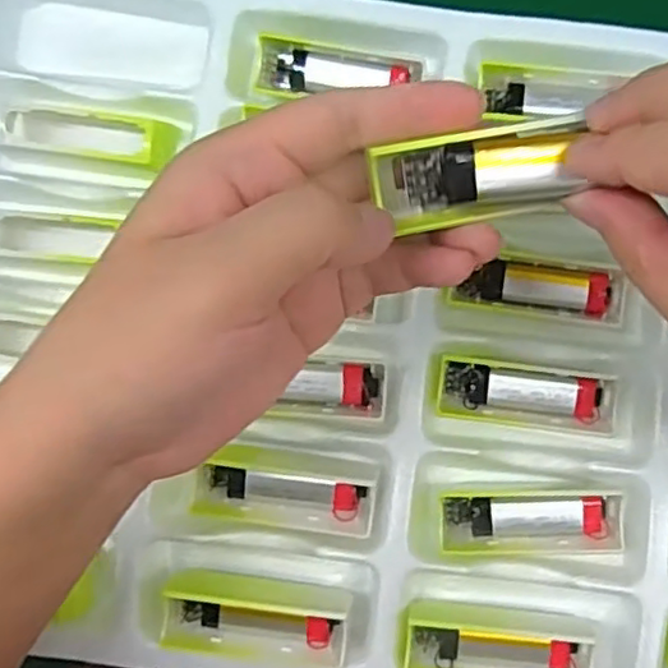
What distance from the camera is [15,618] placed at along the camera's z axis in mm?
256

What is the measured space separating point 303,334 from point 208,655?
16.9cm

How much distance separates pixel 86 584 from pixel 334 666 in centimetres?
11.3

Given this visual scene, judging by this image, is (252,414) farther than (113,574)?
No

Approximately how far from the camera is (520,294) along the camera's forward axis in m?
0.337

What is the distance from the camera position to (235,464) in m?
0.336

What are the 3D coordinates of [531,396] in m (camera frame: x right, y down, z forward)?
(0.088, 0.028, 0.329)

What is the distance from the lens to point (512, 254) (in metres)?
0.336

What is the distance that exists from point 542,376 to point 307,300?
131 mm

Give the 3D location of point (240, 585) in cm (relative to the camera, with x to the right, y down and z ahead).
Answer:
(-3.9, 10.9, 34.3)

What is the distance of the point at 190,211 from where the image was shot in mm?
207

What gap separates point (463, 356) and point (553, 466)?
0.063 meters

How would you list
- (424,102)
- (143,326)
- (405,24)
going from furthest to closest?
(405,24)
(424,102)
(143,326)

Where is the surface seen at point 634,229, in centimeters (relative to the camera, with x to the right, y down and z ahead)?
(8.3, -2.9, 20.1)

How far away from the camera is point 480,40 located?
35.2cm

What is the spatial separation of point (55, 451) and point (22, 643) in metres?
0.101

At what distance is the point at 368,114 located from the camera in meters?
0.229

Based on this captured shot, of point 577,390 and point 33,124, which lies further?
point 33,124

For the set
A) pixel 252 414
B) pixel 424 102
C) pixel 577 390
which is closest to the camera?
pixel 424 102

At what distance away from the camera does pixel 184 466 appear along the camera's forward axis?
0.252m

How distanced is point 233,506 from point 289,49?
21.1 centimetres

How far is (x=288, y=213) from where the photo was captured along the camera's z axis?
0.195 m

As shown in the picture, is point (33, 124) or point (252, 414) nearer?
point (252, 414)
